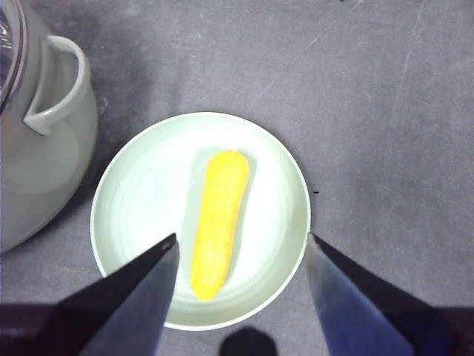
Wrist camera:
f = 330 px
Prompt: In a left-right flipped copy of this picture, which side would the lid be on relative to the corn, left or right?
Response: Right.

Prompt: Cropping slivers off the image's lower edge, which object is lost sooner, the lid or the corn?
Response: The corn.

Prompt: Which side of the lid do I put my fingers on to slide it farther from the gripper, right or left, in the camera view?
Response: Right.

Prompt: Which way must the camera pan, right or left, for the pale green plate seen at (x=147, y=199) to leave the frame without ever passing the middle?
Response: Right.

